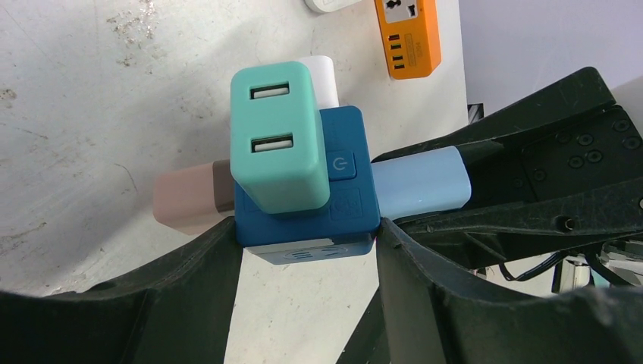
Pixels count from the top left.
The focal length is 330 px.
Query: I want to know how far the blue socket cube at (344,190) is from the camera. Use a full sentence.
Result: In camera coordinates, the blue socket cube at (344,190) has a depth of 0.133 meters.
Query: How far would I have to move to get from the pinkish plug at (186,200) to the teal charger at (277,136) in a straight line? Use a full sentence.
Result: A string stretched from the pinkish plug at (186,200) to the teal charger at (277,136) would measure 0.070 meters.
Query: From where this photo was taken, how far away is the teal charger at (277,136)? Use a full sentence.
Result: Seen from the camera, the teal charger at (277,136) lies at a depth of 0.097 meters.
